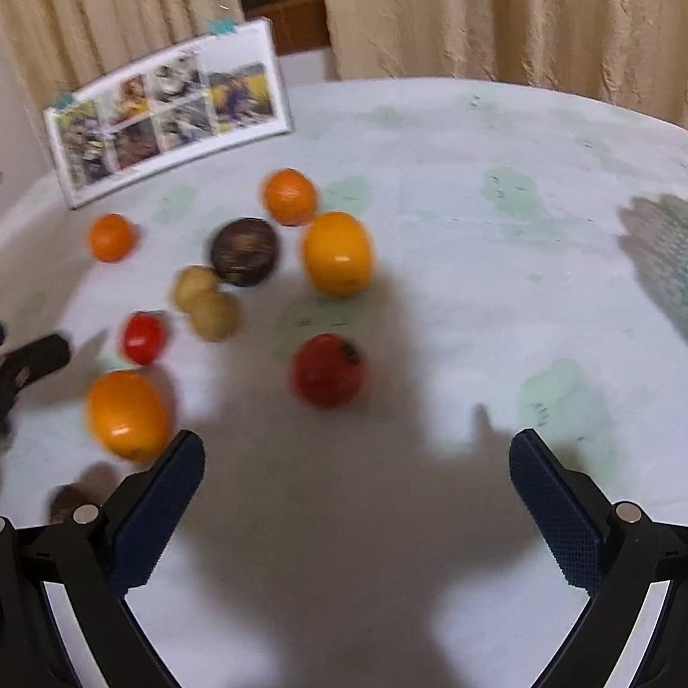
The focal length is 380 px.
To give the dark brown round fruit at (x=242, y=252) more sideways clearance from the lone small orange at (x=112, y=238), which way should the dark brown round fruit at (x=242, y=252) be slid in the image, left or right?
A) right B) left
A) right

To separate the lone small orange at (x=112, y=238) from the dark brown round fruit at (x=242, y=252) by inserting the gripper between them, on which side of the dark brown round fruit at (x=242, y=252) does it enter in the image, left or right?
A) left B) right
A) left

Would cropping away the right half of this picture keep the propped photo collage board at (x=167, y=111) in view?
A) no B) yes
B) yes

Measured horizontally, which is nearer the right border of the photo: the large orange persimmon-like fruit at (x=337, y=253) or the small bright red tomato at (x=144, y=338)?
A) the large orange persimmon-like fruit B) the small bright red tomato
A) the large orange persimmon-like fruit

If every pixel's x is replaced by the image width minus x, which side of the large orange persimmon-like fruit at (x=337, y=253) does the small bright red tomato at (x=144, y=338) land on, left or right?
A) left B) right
B) right

